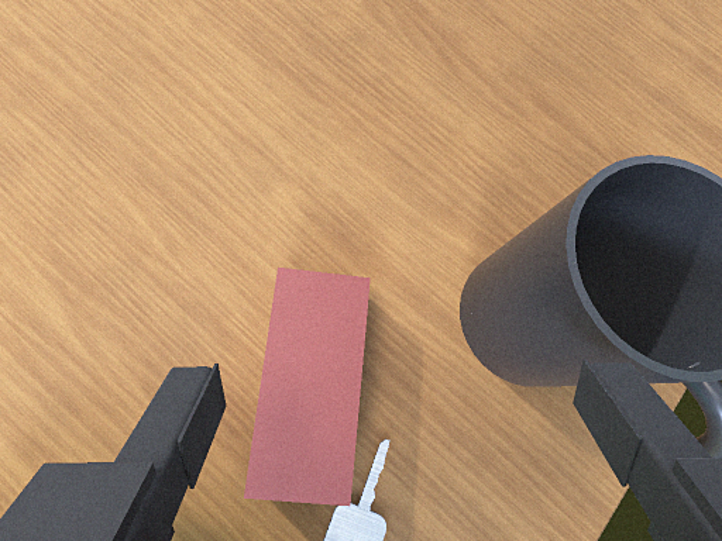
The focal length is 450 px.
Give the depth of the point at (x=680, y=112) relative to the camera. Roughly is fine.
Looks like 30 centimetres.
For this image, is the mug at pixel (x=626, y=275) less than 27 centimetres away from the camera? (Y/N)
Y
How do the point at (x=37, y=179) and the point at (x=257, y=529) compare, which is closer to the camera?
The point at (x=257, y=529) is closer.
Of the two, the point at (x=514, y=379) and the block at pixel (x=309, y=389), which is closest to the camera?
Going with the block at pixel (x=309, y=389).
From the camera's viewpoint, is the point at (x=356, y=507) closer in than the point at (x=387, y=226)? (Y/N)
Y
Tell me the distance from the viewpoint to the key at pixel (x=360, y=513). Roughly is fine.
Around 21 centimetres.
